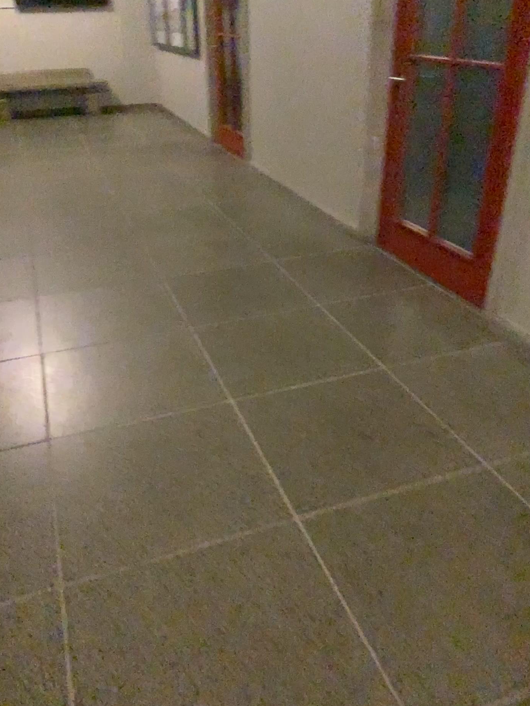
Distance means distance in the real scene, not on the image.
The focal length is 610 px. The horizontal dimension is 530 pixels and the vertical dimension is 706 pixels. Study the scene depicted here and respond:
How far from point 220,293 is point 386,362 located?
107 cm

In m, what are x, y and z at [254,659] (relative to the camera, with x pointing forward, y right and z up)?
(1.45, -0.02, -0.73)

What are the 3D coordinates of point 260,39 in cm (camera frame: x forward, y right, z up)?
(487, -4, 254)

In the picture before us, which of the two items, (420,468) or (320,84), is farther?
(320,84)

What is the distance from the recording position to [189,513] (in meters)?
1.87

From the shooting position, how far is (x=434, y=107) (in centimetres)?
304

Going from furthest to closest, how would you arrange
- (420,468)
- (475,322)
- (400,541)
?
(475,322) > (420,468) > (400,541)

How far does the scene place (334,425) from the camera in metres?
2.25

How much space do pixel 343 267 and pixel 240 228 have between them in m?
0.98

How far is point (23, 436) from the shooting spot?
2.22 m

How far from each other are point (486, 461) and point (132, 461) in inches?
47.5

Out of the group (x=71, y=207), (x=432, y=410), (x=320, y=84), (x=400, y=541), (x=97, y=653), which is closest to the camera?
(x=97, y=653)

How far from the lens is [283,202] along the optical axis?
4.75 meters

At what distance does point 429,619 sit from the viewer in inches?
60.6

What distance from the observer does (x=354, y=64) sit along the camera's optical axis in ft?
11.9

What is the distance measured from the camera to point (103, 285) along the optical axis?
3418 mm

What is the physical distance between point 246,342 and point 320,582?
1.36 m

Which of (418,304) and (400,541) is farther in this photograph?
(418,304)

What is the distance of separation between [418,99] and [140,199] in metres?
2.47

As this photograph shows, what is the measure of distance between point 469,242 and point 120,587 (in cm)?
229

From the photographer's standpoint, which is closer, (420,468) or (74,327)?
(420,468)

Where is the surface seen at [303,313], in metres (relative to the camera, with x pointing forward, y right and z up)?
(3.05, 0.19, 0.20)

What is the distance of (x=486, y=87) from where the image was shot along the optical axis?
2707mm
